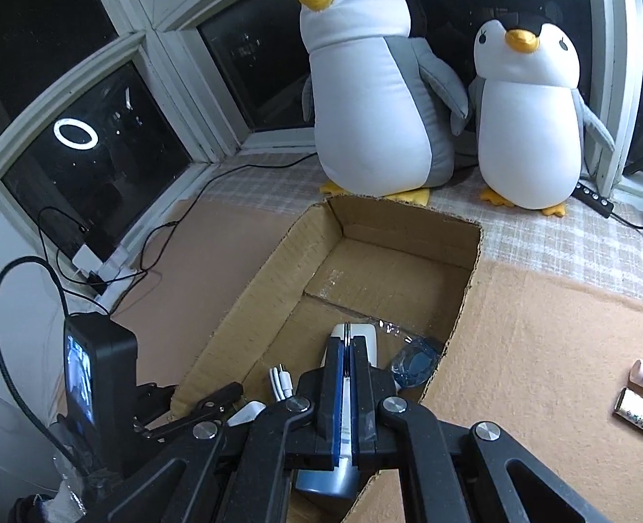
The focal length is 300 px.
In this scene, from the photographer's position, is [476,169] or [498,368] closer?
[498,368]

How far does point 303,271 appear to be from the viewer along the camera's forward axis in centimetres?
30.1

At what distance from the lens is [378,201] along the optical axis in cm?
26.5

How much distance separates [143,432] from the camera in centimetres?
14.7

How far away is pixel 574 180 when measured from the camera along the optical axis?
216 millimetres

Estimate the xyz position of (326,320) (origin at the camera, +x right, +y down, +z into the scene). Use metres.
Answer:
(0.004, 0.055, 0.277)

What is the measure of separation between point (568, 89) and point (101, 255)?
697 mm

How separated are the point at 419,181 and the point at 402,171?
0.028 m

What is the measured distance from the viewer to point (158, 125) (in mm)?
541

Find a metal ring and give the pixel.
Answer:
[347, 331]

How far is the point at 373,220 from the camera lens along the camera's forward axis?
29.1cm

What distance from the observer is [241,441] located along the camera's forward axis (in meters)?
0.068

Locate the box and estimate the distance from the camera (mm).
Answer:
(248, 300), 257 mm

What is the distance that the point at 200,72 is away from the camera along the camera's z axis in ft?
1.574

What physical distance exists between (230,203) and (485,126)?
0.408 m

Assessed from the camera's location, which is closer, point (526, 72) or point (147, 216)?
point (526, 72)

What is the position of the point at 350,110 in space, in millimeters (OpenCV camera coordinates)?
(28, -157, 281)

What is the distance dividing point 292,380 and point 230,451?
0.628 feet

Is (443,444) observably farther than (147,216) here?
No
